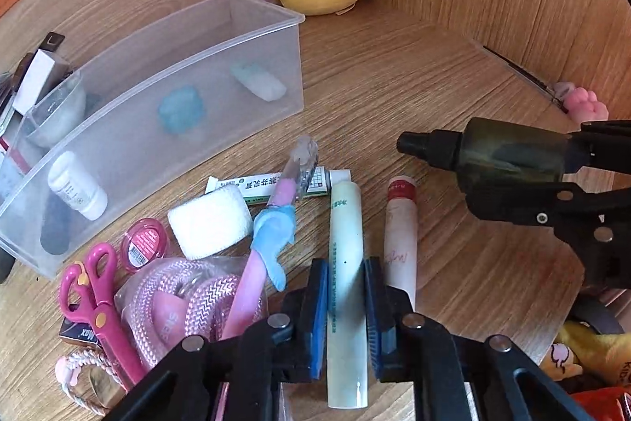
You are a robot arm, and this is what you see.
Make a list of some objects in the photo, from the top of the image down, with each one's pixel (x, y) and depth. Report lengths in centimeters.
pink pen: [295, 179]; 13.6 cm
white sponge: [207, 224]; 10.9 cm
round pink container: [147, 240]; 13.0 cm
white tube with red cap: [400, 256]; 12.2 cm
pink braided rope: [209, 294]; 9.9 cm

